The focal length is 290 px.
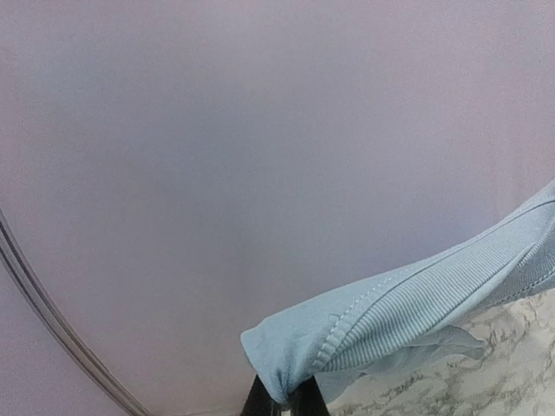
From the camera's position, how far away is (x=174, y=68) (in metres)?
0.318

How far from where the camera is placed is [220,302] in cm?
44.8

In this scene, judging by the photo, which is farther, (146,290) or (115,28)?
(146,290)

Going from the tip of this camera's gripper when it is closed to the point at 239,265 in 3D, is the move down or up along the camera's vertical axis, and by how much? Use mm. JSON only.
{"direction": "down", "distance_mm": 24}

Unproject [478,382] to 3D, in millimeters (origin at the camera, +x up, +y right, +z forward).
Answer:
(-340, 393, 431)

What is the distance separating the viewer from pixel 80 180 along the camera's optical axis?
340 millimetres

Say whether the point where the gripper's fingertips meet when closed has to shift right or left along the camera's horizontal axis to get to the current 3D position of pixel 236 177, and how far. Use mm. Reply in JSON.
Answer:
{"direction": "left", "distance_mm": 63}

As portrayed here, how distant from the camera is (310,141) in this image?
383 mm

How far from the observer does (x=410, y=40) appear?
1.154 feet

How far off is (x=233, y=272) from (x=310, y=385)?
0.374 meters

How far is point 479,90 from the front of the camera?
1.307ft

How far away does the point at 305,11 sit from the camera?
0.318 metres

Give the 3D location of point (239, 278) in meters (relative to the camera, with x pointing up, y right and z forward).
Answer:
(-0.099, -0.066, 0.438)

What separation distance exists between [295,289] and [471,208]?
365mm

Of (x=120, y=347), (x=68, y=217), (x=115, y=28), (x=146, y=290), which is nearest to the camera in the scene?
(x=115, y=28)

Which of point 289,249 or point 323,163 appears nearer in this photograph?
point 323,163

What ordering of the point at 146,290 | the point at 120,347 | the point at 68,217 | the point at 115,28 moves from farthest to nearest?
the point at 120,347
the point at 146,290
the point at 68,217
the point at 115,28

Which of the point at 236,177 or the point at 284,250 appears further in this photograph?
the point at 284,250

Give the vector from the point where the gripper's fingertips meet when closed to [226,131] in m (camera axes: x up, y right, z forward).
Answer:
(0.159, -0.073, 0.266)

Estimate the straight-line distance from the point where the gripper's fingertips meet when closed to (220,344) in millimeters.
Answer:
442

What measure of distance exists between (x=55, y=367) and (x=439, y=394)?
72.5 cm

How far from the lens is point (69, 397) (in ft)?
1.181

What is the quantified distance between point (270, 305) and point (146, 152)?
304mm

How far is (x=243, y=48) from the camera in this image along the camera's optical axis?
0.324 meters

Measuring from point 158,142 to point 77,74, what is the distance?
154mm

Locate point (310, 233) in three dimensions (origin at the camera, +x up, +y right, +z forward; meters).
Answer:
(-0.029, 0.040, 0.432)

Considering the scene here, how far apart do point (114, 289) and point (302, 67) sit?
0.432 m
